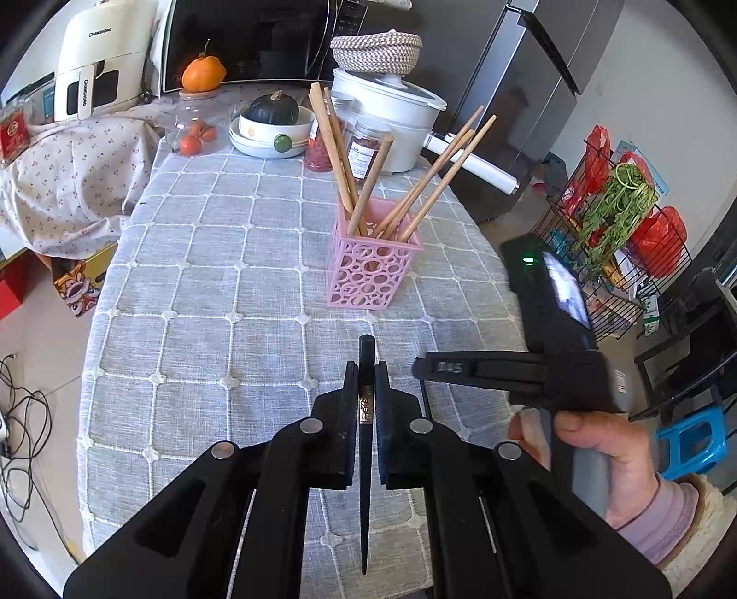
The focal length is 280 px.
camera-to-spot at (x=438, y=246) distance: 44.4 cm
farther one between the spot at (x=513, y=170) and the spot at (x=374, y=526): the spot at (x=513, y=170)
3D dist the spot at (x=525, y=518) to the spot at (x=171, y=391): 26.4 cm
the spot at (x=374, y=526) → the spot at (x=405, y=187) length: 54.6 cm
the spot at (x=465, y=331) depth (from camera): 34.4 cm
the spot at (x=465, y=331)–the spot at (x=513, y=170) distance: 94.5 cm
